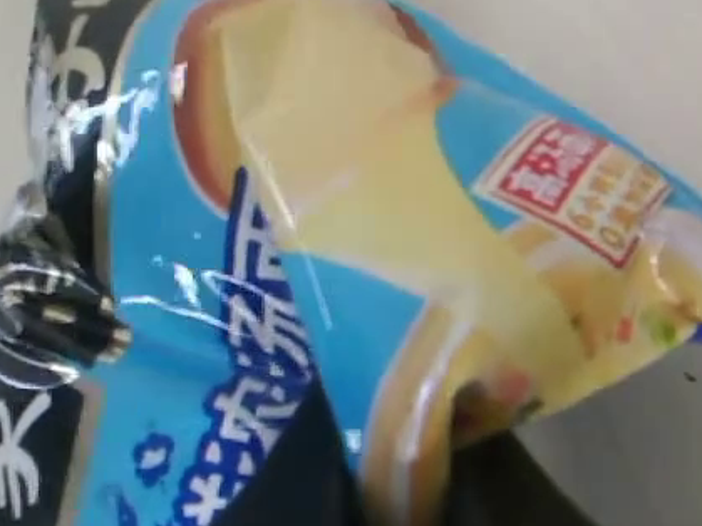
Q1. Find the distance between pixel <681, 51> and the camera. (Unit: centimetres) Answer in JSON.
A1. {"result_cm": 15.2}

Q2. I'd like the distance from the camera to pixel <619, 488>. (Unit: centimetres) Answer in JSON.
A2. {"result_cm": 15.3}

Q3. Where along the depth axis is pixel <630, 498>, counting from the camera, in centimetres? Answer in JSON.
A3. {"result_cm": 15.2}

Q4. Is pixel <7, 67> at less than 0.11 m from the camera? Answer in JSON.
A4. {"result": false}

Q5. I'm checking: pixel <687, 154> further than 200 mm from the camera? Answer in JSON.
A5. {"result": false}

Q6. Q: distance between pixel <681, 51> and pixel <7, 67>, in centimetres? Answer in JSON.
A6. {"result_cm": 16.3}

